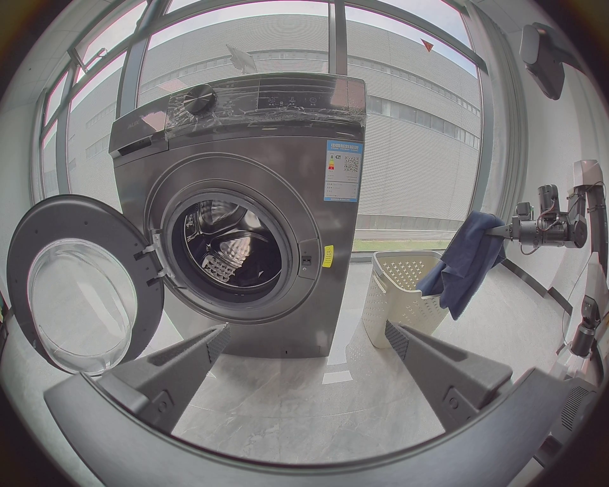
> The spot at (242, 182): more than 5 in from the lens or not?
Yes
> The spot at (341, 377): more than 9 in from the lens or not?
Yes
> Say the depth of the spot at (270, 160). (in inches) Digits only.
10.5
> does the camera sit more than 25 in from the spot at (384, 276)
No
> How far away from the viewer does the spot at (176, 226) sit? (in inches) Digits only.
13.2
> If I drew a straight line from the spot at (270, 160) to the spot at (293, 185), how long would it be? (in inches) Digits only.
2.4
